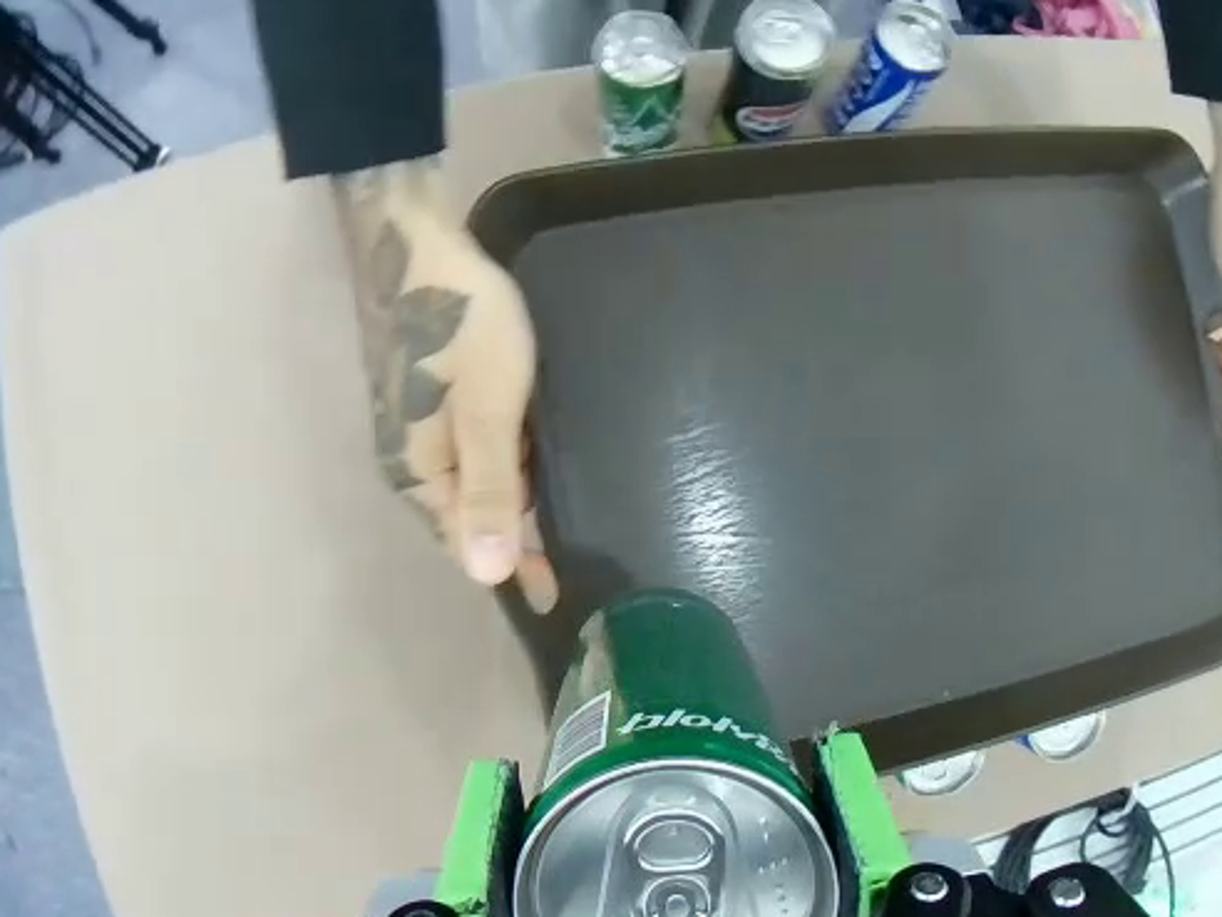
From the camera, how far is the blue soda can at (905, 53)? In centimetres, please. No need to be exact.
approx. 47 centimetres

